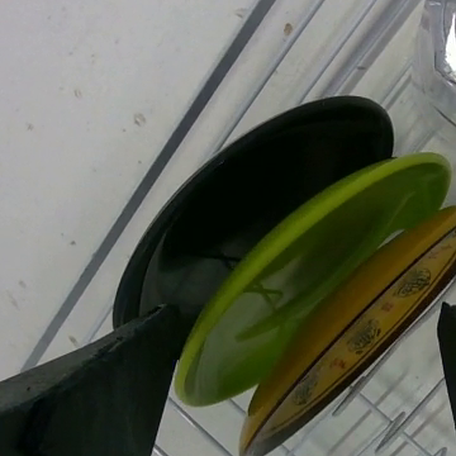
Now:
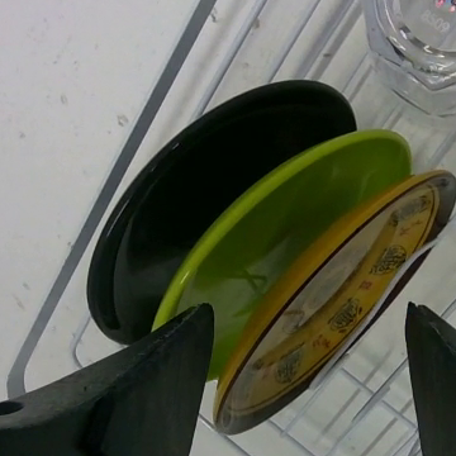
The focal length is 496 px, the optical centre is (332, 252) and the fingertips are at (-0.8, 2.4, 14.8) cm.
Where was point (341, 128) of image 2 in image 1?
[379, 146]
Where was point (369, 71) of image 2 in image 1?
[404, 87]
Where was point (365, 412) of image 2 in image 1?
[375, 435]
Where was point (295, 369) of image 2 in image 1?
[311, 390]
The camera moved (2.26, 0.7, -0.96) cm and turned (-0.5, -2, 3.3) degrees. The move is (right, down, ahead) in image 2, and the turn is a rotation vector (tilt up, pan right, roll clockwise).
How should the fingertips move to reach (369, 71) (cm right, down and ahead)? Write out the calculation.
Same point in image 1: (404, 87)
Lens distortion: small
With the camera's turn undone = (404, 87) rotated by (0.5, 2, -3.3) degrees = (412, 77)
Disparity in x = 412 - 369 = 43 px
Pixels from centre = 412 - 332 = 80 px
Depth = (focal length * move right - pixels from centre * move ahead) / disparity = (496 * 2.26 - 80 * (-0.96)) / 43 = (1120.96 - (-76.8)) / 43 = 1197.76 / 43 = 27.9 cm
Right of the camera = (x - centre x) * depth / focal length = (369 - 332) * 27.9 / 496 = 2.1 cm
Down from the camera = (y - centre y) * depth / focal length = (71 - 252) * 27.9 / 496 = -10.2 cm
Offset = (right, down, depth) - fingertips = (2.1, -10.2, 27.9) - (-0.8, 2.4, 14.8) = (2.9, -12.6, 13.1) cm
Between the fingers? no
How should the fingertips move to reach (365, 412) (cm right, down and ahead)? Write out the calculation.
Same point in image 1: (375, 435)
Lens distortion: small
With the camera's turn undone = (375, 435) rotated by (0.5, 2, -3.3) degrees = (403, 428)
Disparity in x = 403 - 365 = 38 px
Pixels from centre = 403 - 332 = 71 px
Depth = (focal length * move right - pixels from centre * move ahead) / disparity = (496 * 2.26 - 71 * (-0.96)) / 38 = (1120.96 - (-68.16)) / 38 = 1189.12 / 38 = 31.3 cm
Right of the camera = (x - centre x) * depth / focal length = (365 - 332) * 31.3 / 496 = 2.1 cm
Down from the camera = (y - centre y) * depth / focal length = (412 - 252) * 31.3 / 496 = 10.1 cm
Offset = (right, down, depth) - fingertips = (2.1, 10.1, 31.3) - (-0.8, 2.4, 14.8) = (2.9, 7.7, 16.5) cm
Between the fingers? no
